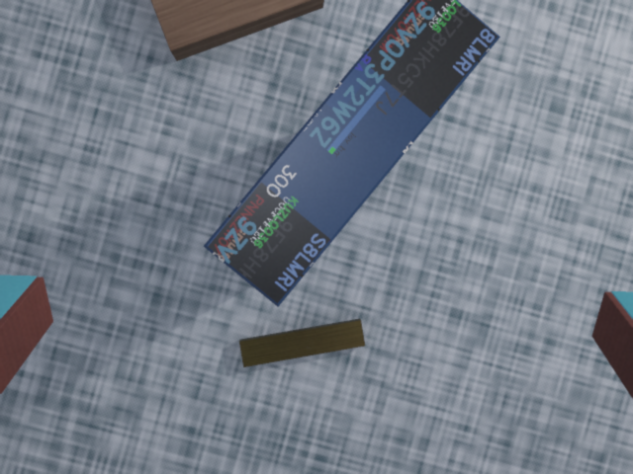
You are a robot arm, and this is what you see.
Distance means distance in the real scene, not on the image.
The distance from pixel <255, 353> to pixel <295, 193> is 18 cm.
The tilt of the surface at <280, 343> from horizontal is 0°.
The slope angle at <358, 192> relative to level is 0°.
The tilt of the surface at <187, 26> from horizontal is 0°.
